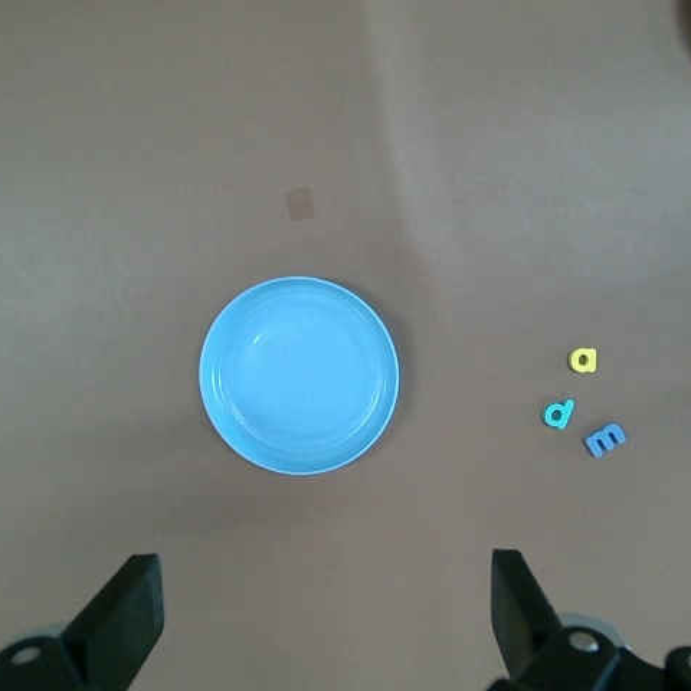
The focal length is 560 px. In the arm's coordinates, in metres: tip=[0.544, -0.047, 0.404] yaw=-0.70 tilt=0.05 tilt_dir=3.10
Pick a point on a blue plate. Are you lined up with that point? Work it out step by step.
Blue plate: pixel (297, 360)
Going straight down, the gripper lands at: (369, 366)
Error right in the image ≈ -0.073 m
Error up in the image ≈ 0.007 m
Image right, in the arm's axes = (cos(yaw), sin(yaw)) = (cos(-0.70), sin(-0.70)) = (0.765, -0.644)
Image up, in the arm's axes = (-sin(yaw), cos(yaw)) = (0.644, 0.765)
Move = error right × image right + error up × image up = -0.073 × (0.765, -0.644) + 0.007 × (0.644, 0.765) = (-0.051, 0.052) m
New position = tip + move = (0.544, -0.047) + (-0.051, 0.052) = (0.493, 0.005) m
Length of the move = √((-0.051)² + 0.052²) = 0.073 m
Lined up (within 0.02 m)? 0.073 ≥ 0.02, so no
